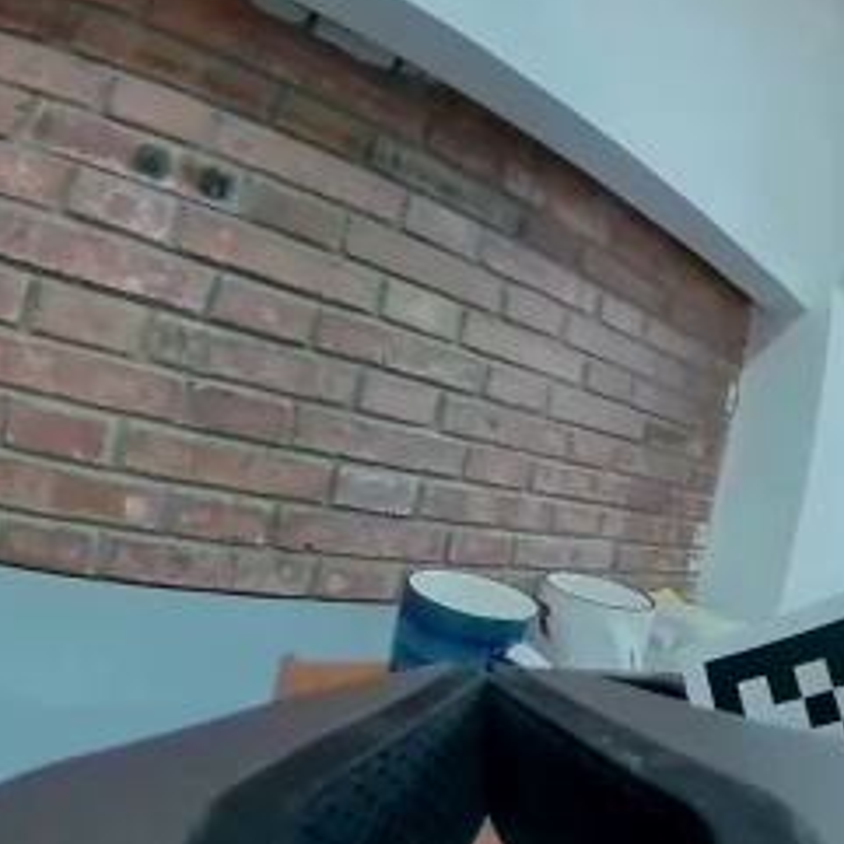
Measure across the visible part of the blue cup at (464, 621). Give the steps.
Real size: about 6.8 cm
Edge pixels: (397, 621), (534, 621)
Size in the image = 534 - 397 = 137 px
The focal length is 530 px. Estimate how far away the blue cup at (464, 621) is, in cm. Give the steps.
Depth = focal length * real size / size in the image = 530 * 6.8 / 137 = 26.3 cm
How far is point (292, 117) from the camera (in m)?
0.544
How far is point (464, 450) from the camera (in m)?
0.711
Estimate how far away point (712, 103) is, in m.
0.742
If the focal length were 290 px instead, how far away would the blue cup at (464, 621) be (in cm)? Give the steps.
Depth = focal length * real size / size in the image = 290 * 6.8 / 137 = 14.4 cm
